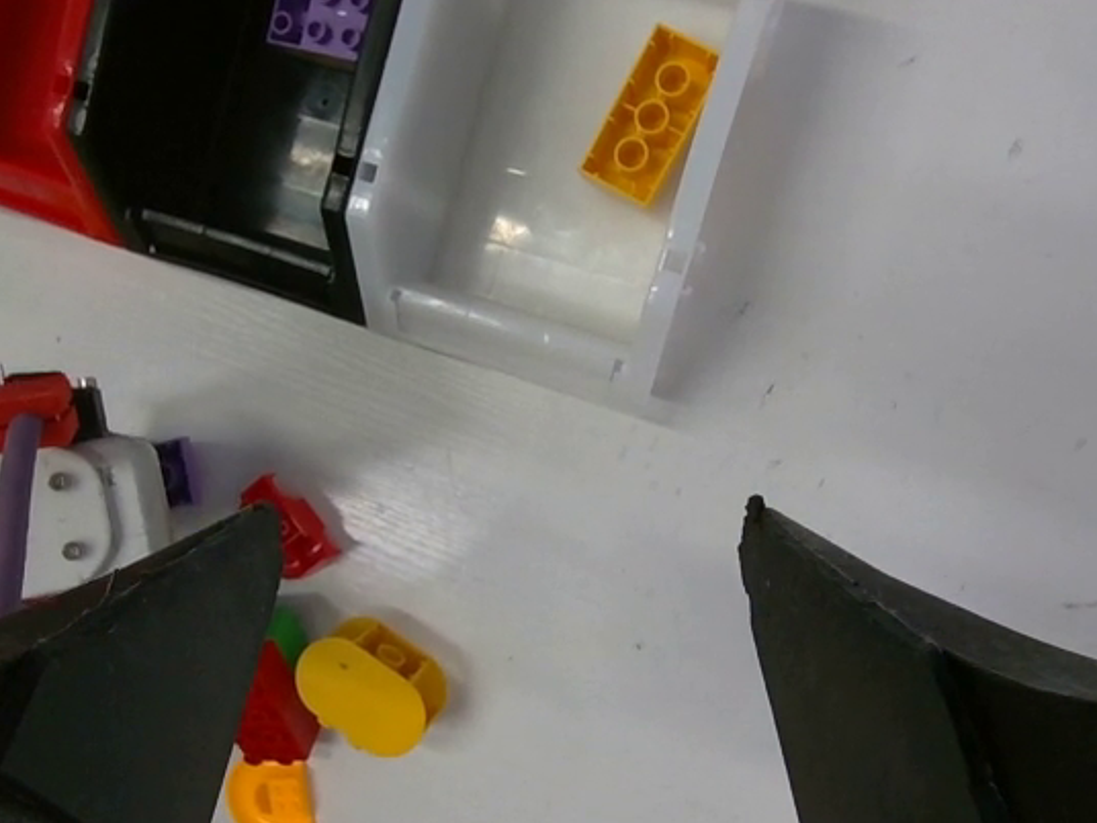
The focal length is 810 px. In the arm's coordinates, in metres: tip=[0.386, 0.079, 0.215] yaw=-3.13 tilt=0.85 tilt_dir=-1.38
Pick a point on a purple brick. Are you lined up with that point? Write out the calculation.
Purple brick: pixel (322, 11)
Where the gripper would land if lowered vertically: (623, 447)
Error right in the picture ≈ -0.127 m
Error up in the picture ≈ 0.186 m
Picture right, in the arm's axes = (cos(yaw), sin(yaw)) = (cos(-3.13), sin(-3.13)) = (-1.000, -0.012)
Picture up, in the arm's axes = (-sin(yaw), cos(yaw)) = (0.012, -1.000)
Move = error right × picture right + error up × picture up = -0.127 × (-1.000, -0.012) + 0.186 × (0.012, -1.000) = (0.129, -0.184) m
Target = tip + move = (0.386, 0.079) + (0.129, -0.184) = (0.515, -0.105) m
Distance to move = √(0.129² + (-0.184)²) = 0.225 m
Lined up (within 0.02 m)? 0.225 ≥ 0.02, so no
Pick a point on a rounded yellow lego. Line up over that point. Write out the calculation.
Rounded yellow lego: pixel (367, 684)
Where the gripper would land if lowered vertically: (623, 447)
Error right in the picture ≈ -0.106 m
Error up in the picture ≈ -0.102 m
Picture right, in the arm's axes = (cos(yaw), sin(yaw)) = (cos(-3.13), sin(-3.13)) = (-1.000, -0.012)
Picture up, in the arm's axes = (-sin(yaw), cos(yaw)) = (0.012, -1.000)
Move = error right × picture right + error up × picture up = -0.106 × (-1.000, -0.012) + (-0.102) × (0.012, -1.000) = (0.105, 0.103) m
Target = tip + move = (0.386, 0.079) + (0.105, 0.103) = (0.491, 0.182) m
Distance to move = √(0.105² + 0.103²) = 0.147 m
Already lined up (within 0.02 m)? 0.147 ≥ 0.02, so no
